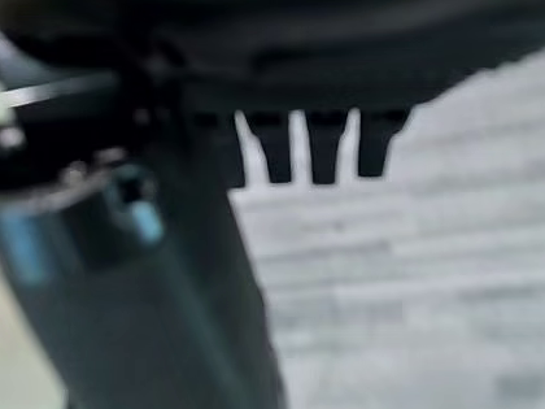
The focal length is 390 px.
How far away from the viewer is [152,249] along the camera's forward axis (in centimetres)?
5.4

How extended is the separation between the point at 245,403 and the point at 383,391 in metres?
0.552

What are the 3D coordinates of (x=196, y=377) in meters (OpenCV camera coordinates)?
(-0.011, 0.026, 0.063)

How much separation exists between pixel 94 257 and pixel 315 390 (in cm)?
60.3

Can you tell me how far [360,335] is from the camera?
1.925 ft

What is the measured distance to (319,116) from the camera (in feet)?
0.423

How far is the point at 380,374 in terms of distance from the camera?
55.7 cm

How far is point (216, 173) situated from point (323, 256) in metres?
0.600

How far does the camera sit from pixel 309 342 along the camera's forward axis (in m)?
0.614

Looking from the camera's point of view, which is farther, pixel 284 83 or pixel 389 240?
pixel 389 240

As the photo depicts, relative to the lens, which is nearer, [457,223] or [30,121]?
[30,121]

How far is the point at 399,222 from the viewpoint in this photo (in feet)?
2.031

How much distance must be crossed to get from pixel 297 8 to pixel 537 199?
0.650 metres

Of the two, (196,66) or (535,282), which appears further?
(535,282)

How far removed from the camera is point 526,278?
52.7 cm

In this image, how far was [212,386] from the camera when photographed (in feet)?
0.214

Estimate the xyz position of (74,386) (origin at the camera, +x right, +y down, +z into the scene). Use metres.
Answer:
(-0.029, 0.027, 0.064)

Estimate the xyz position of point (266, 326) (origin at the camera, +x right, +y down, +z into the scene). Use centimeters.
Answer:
(-0.1, 2.3, 7.6)

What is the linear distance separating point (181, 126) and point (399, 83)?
0.034 m

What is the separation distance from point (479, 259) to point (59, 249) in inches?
24.07

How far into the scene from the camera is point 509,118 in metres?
0.604
